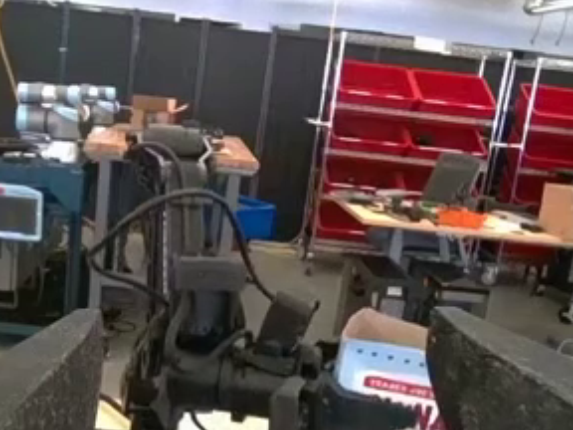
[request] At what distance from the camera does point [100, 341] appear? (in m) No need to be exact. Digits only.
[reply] 0.10
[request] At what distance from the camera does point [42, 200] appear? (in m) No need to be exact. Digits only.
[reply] 2.67
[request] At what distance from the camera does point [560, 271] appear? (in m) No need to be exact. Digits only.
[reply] 4.44
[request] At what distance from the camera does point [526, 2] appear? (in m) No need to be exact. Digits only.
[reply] 5.15
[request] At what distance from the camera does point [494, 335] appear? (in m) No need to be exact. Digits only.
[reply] 0.10
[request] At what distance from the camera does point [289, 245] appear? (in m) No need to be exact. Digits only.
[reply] 4.66
